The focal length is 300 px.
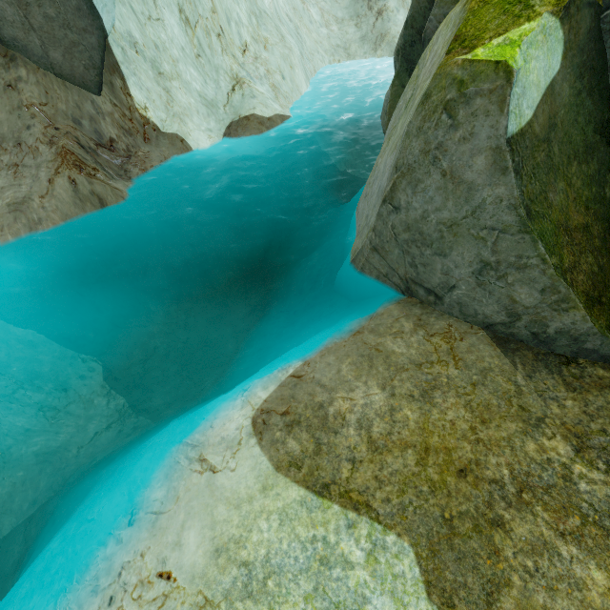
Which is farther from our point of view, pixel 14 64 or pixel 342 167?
pixel 342 167

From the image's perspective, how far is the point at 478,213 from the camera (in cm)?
595

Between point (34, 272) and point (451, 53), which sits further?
point (34, 272)

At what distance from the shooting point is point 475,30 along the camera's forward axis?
540cm

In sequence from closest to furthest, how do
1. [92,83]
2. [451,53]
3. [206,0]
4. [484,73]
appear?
[484,73], [451,53], [92,83], [206,0]

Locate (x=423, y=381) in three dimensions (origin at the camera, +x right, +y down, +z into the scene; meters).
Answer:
(2.48, 1.60, 6.37)

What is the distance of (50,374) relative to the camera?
37.3ft

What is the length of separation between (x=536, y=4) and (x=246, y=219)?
13540 millimetres

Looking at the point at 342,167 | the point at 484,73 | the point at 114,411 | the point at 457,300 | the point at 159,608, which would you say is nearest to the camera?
the point at 159,608

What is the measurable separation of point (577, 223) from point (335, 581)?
7486 millimetres

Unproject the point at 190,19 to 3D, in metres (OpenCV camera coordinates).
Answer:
(-5.96, -14.81, 15.83)

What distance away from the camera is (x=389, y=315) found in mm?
7832

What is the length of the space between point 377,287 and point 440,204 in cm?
331

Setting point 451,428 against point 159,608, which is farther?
point 451,428

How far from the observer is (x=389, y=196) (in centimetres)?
704

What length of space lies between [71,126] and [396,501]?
17.4 m

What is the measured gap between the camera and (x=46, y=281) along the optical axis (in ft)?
39.8

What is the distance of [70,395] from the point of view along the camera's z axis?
37.8 ft

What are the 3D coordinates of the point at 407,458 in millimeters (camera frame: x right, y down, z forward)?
(1817, 2730, 5410)

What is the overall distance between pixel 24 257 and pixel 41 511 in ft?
29.3

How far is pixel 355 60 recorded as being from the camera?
2902 cm

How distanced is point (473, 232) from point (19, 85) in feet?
57.3

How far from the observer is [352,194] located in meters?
22.2
